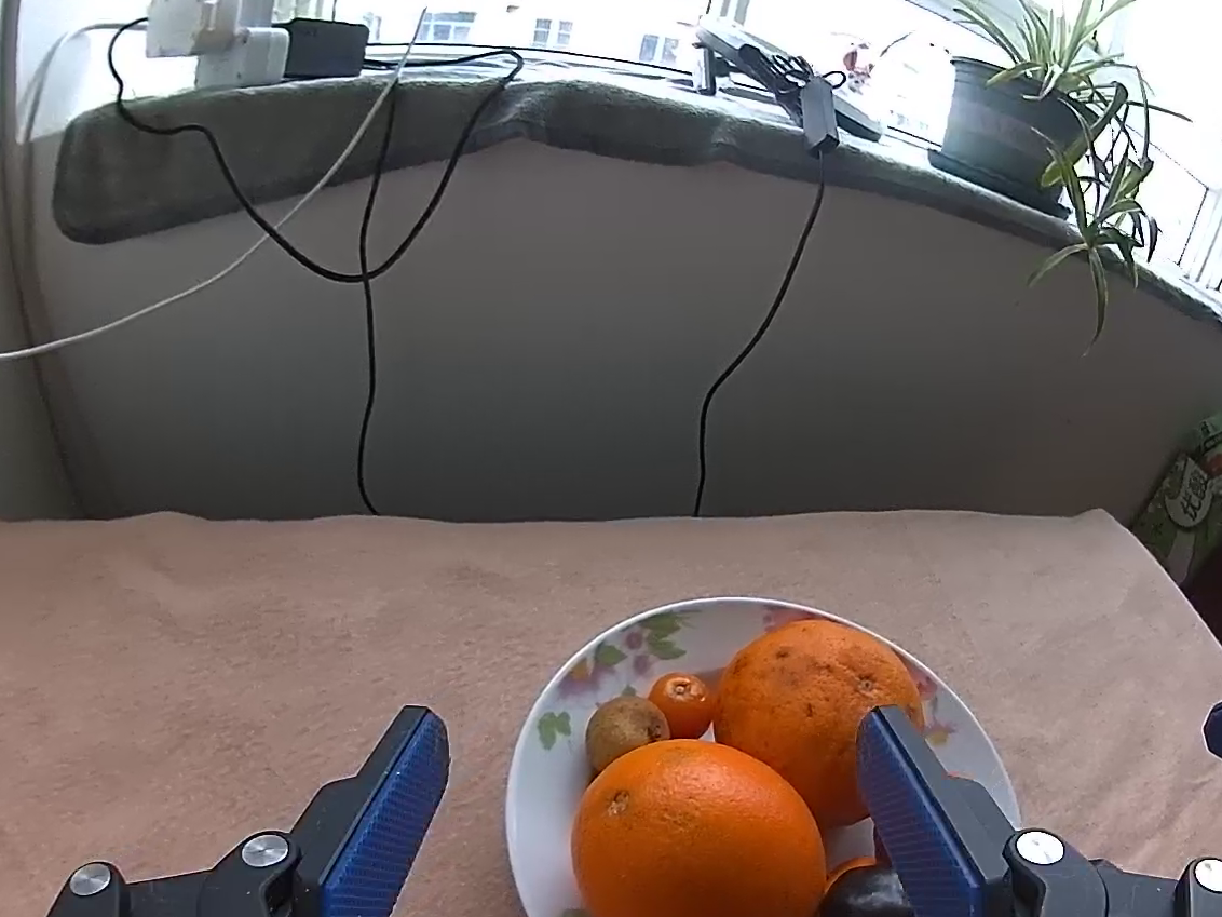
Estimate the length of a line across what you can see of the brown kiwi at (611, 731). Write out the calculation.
True size ≈ 2.6 cm
Endpoints: (585, 745), (658, 708)
Apparent size = √((658 − 585)² + (745 − 708)²) = 82 px
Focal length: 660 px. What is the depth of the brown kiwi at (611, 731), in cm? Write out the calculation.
Depth = focal length × true size / apparent size = 660 × 2.6 / 82 = 20.9 cm
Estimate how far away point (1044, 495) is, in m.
0.649
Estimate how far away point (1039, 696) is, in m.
0.293
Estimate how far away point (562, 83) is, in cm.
31.0
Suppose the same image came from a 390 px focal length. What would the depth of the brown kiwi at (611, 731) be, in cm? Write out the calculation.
Depth = focal length × true size / apparent size = 390 × 2.6 / 82 = 12.4 cm
